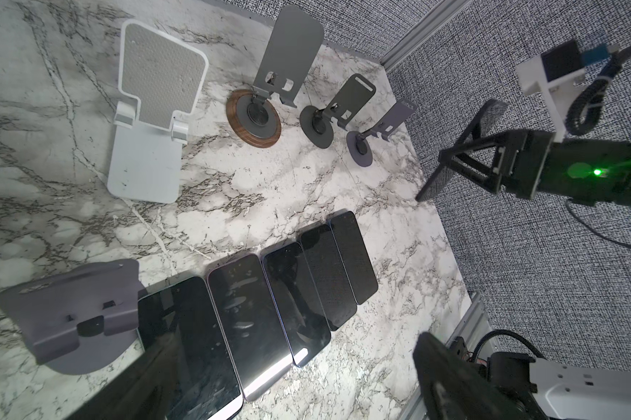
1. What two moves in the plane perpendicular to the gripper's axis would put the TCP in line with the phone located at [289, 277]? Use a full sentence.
The gripper should go 0.2 inches to the left and 5.6 inches down.
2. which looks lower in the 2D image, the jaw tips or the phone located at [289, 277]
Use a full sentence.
In the 2D image, the jaw tips appear lower than the phone located at [289, 277].
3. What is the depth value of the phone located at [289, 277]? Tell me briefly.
Close to 13.3 inches.
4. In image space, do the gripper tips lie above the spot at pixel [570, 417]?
Yes.
